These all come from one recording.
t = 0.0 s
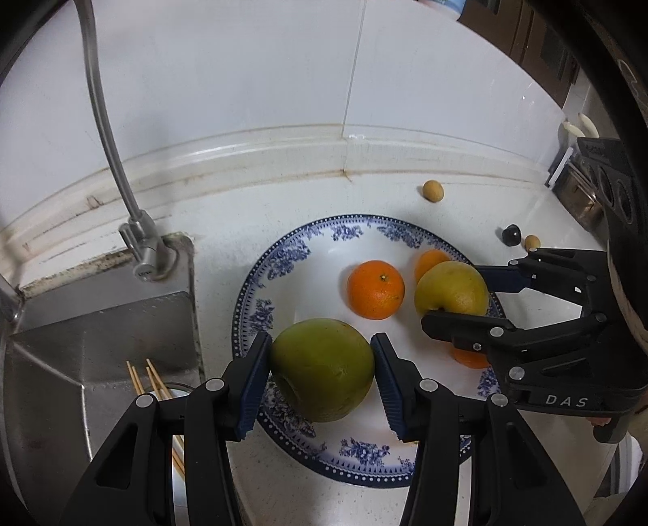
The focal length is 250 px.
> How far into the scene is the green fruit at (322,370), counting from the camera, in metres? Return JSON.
{"answer_m": 0.086}
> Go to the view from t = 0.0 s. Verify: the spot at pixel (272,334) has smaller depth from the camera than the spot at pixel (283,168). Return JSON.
{"answer": true}
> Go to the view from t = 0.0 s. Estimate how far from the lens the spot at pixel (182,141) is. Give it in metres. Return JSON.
{"answer_m": 0.199}
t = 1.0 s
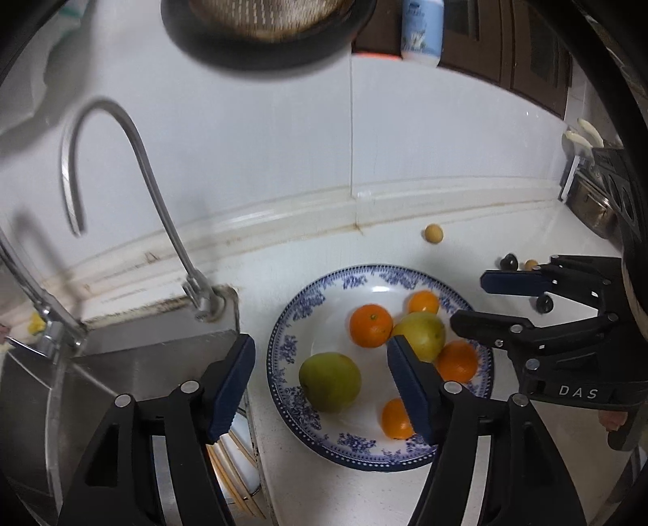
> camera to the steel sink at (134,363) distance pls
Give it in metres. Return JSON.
{"answer_m": 0.233}
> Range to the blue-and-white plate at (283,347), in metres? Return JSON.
{"answer_m": 0.222}
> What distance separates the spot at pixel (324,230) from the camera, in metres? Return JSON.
{"answer_m": 0.354}
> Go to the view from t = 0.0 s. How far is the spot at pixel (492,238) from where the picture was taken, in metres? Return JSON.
{"answer_m": 0.262}
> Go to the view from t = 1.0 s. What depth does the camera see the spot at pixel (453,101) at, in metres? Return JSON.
{"answer_m": 0.262}
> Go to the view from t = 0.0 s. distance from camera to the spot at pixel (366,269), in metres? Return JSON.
{"answer_m": 0.163}
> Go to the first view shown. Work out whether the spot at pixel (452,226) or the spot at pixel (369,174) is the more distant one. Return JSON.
{"answer": "spot at pixel (369,174)"}
